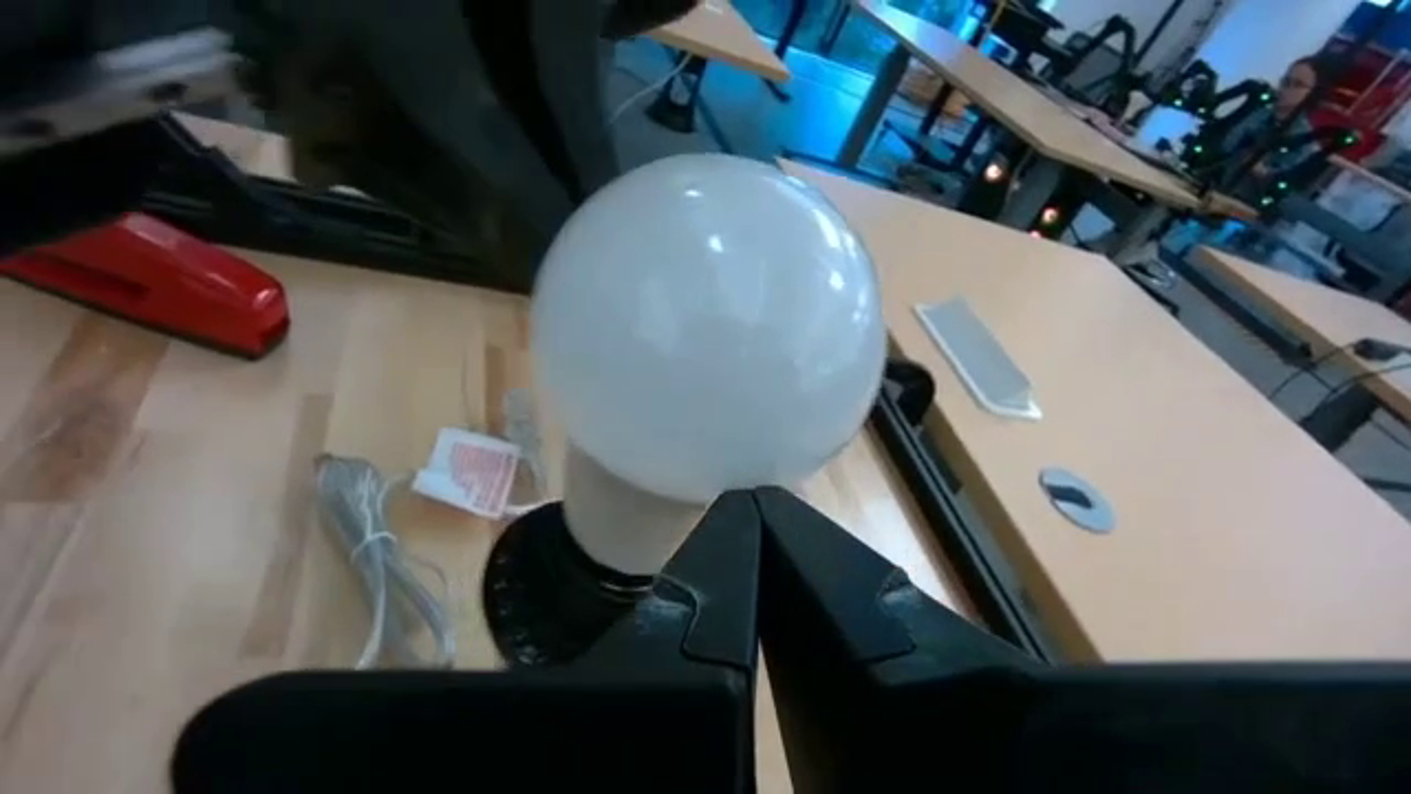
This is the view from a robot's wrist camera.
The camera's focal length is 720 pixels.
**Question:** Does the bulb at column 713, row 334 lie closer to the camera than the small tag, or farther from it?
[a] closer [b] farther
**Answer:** a

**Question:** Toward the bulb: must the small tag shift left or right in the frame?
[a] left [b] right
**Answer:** b

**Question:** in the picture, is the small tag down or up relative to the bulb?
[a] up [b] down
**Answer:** b

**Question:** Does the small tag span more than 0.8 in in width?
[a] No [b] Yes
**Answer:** b

